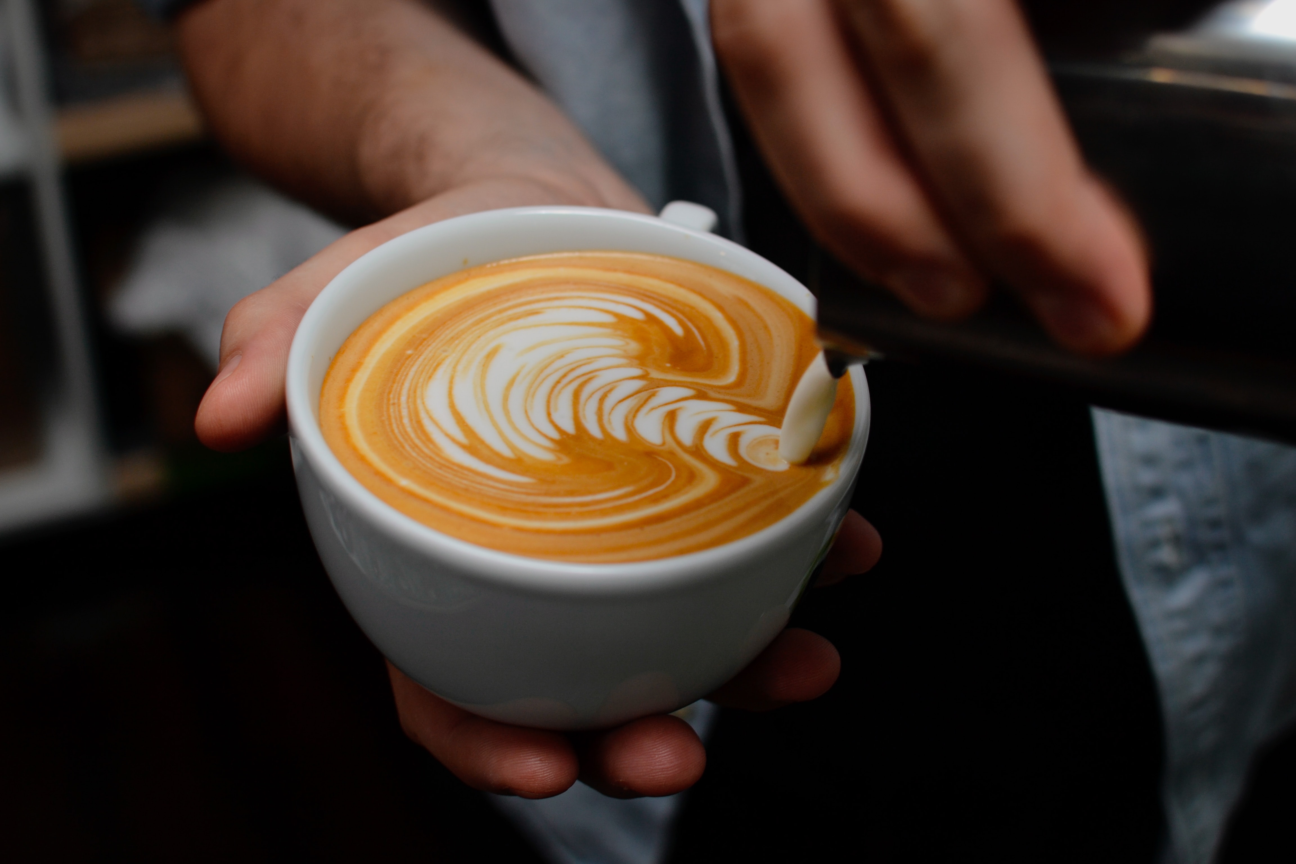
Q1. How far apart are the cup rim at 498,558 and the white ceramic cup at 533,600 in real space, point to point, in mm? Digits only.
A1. 9

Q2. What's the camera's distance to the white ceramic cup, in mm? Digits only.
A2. 215

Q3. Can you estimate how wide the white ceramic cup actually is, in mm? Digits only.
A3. 103

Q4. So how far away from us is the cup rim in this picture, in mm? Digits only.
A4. 214

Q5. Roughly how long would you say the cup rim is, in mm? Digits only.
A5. 95

